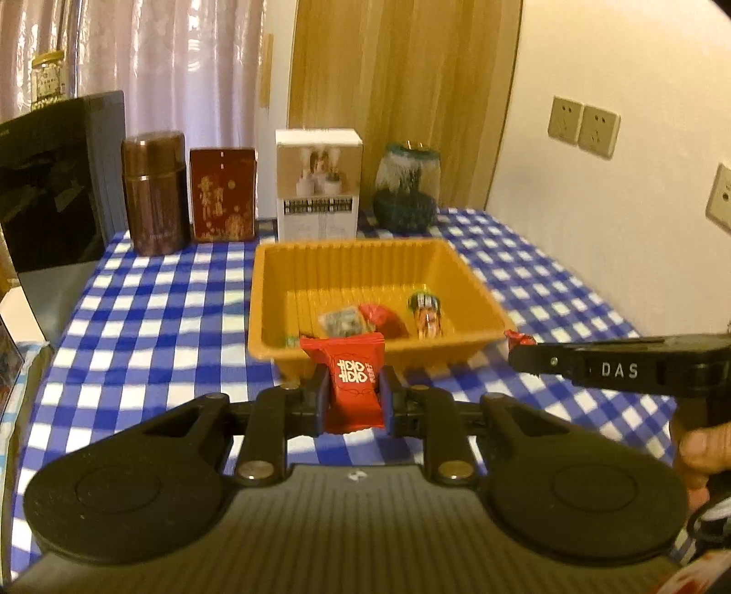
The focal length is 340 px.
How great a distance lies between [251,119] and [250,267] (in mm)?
1036

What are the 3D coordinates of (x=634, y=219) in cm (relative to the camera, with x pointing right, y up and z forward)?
(49.0, 12.1, 44.3)

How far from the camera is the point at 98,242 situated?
0.618 meters

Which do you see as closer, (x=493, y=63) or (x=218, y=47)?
(x=493, y=63)

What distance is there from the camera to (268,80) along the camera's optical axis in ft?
2.627

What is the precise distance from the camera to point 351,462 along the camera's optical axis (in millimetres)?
271

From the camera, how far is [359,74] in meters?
0.554

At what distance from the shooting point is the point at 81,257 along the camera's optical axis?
2.010ft

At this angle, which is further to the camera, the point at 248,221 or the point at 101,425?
the point at 248,221

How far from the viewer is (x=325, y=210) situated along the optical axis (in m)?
0.544

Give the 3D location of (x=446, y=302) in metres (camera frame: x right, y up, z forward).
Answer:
(0.124, -0.020, 0.461)

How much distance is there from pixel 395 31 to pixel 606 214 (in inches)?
20.90

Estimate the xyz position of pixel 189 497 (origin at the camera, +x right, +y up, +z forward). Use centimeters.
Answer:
(-3.0, -3.8, 4.7)

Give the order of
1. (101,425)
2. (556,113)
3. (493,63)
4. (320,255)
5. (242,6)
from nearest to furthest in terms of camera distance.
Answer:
(101,425) < (320,255) < (556,113) < (493,63) < (242,6)

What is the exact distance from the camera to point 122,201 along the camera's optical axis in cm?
73.7

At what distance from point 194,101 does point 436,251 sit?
1242 millimetres

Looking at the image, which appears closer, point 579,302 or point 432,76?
point 579,302

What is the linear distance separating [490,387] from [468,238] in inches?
15.52

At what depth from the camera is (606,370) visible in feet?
0.410

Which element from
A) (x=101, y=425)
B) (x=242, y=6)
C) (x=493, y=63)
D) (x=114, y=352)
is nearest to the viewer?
(x=101, y=425)

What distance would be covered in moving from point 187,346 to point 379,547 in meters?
0.371

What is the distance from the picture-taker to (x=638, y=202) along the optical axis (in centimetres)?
42.9

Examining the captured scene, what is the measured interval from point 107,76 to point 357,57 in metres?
1.210
